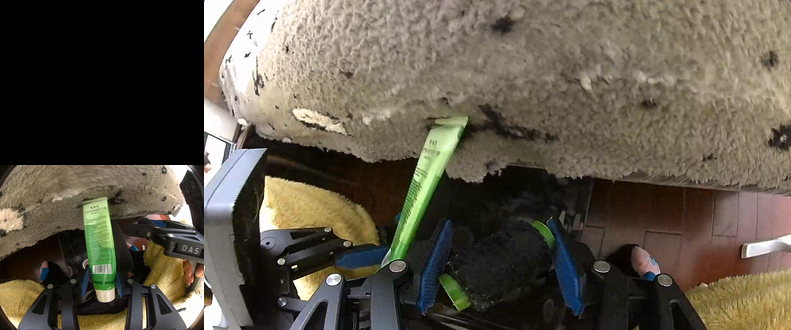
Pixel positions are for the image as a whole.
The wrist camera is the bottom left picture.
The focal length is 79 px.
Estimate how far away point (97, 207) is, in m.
0.11
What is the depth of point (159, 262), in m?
0.18
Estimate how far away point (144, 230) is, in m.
0.08
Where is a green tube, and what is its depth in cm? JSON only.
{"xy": [99, 246], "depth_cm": 10.7}
